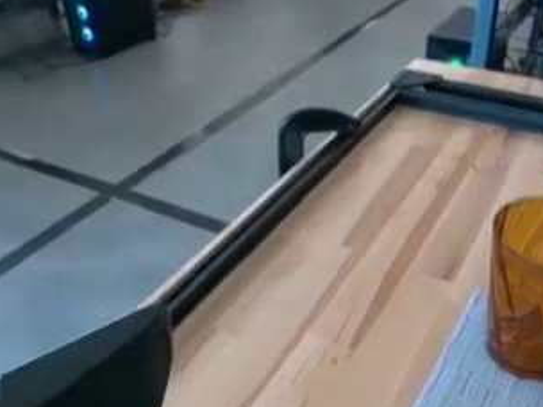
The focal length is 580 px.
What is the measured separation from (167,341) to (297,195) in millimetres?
536

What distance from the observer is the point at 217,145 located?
2681mm

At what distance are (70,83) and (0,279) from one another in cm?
166.5

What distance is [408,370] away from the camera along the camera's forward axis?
0.43 meters

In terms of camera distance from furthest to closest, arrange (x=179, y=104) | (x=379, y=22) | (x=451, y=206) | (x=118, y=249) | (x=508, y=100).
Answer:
(x=379, y=22) > (x=179, y=104) > (x=118, y=249) > (x=508, y=100) > (x=451, y=206)

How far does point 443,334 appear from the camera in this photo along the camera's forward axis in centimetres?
46.2

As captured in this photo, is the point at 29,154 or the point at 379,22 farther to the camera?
the point at 379,22

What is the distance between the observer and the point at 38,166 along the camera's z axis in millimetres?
2603

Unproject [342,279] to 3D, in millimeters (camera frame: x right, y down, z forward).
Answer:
(66, 71, 531)

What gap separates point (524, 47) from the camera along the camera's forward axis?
2.55 m

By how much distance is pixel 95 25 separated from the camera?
3576 millimetres

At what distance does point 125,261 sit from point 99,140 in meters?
0.94

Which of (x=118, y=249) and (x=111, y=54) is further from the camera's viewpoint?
(x=111, y=54)

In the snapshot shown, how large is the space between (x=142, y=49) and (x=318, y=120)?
328.2cm

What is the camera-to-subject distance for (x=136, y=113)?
300.9 centimetres

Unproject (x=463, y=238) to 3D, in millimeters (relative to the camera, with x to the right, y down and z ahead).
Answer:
(195, 35, 569)

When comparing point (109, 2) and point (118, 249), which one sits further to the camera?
point (109, 2)

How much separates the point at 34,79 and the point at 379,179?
318.6cm

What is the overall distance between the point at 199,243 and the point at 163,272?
18.0cm

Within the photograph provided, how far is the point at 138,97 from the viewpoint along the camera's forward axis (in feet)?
10.42

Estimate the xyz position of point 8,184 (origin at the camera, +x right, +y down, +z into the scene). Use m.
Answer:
(-1.061, -0.071, 2.501)

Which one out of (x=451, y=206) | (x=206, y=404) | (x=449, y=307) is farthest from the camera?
(x=451, y=206)

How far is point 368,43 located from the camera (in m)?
3.73
